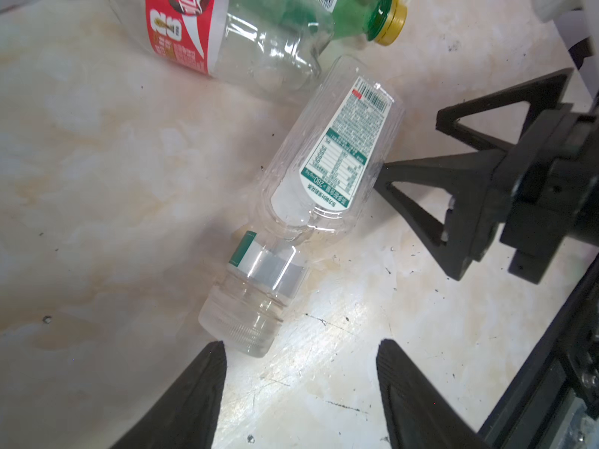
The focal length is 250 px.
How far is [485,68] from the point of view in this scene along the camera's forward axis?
295 mm

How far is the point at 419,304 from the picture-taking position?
21.0cm

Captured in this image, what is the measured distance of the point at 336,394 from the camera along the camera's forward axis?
17.5 cm

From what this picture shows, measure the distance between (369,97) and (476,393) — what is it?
0.241 metres

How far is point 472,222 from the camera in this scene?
0.119m

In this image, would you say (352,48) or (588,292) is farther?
(588,292)

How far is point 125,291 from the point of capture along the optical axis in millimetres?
141

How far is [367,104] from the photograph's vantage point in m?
0.142

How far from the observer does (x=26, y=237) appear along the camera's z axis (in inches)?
5.08

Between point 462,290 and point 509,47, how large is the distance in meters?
0.319

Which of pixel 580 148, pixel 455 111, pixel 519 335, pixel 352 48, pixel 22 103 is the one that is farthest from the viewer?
pixel 519 335

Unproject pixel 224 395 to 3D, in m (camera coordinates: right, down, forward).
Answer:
(-0.044, 0.094, 0.151)

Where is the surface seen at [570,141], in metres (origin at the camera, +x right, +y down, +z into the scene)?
(0.116, -0.033, 0.106)

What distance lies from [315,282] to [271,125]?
113 millimetres

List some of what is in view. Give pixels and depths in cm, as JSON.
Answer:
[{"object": "red-label bottle", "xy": [185, 35], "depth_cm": 13.6}]

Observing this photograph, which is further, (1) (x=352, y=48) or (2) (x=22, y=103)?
(1) (x=352, y=48)

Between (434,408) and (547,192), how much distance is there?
9.6cm

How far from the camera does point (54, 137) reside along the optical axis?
0.138m
